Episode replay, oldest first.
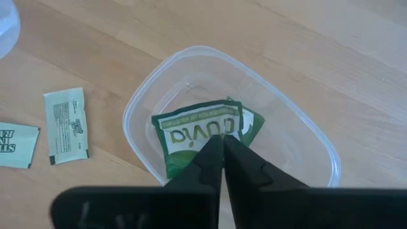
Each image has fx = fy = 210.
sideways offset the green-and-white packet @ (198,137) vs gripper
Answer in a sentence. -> The left-right offset of the green-and-white packet @ (198,137) with respect to the end effector is 1.3 cm to the left.
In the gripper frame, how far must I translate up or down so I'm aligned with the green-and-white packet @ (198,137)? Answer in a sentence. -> On the wrist cam picture, the green-and-white packet @ (198,137) is away from where the fingers aim, vertically, by 0.3 cm up.
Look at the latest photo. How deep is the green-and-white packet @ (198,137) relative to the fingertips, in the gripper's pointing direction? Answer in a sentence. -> Only counting the approach direction, the green-and-white packet @ (198,137) is forward of the fingertip plane by 0.6 cm.
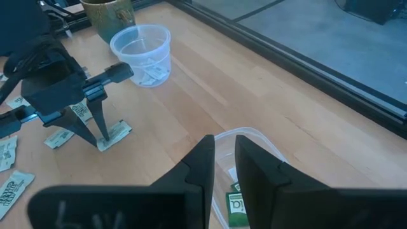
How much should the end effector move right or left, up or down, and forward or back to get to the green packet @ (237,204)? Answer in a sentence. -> Seen from the gripper's frame, the fingertips reach the green packet @ (237,204) by moving 3.1 cm to the right, 13.8 cm down and 10.2 cm forward.
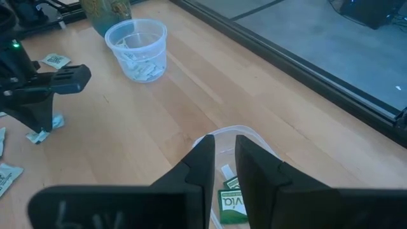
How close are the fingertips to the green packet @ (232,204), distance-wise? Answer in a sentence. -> The straight-line distance between the gripper tips and the green packet @ (232,204) is 17.1 cm.
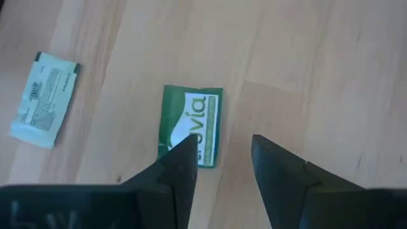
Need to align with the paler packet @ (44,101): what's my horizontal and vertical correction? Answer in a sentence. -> The sideways and vertical offset from the gripper's axis to the paler packet @ (44,101) is 12.2 cm to the left and 1.4 cm up.
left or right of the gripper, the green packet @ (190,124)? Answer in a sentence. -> Measured against the claw, the green packet @ (190,124) lies left.
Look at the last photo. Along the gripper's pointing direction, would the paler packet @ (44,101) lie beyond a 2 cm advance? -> yes
